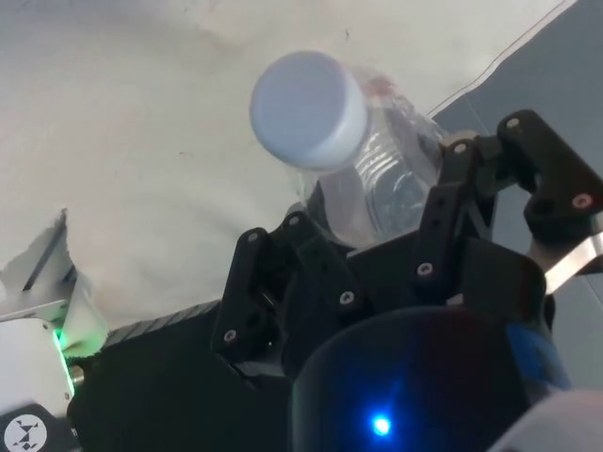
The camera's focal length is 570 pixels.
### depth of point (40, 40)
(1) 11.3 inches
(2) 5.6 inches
1

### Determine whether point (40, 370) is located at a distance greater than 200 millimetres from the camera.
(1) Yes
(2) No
1

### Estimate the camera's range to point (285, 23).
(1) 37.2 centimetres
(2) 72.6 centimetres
1

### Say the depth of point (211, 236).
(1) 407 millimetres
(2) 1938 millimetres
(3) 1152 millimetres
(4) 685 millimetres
4

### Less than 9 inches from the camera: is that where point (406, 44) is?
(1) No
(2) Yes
1

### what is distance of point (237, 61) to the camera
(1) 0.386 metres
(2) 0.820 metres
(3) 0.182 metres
1

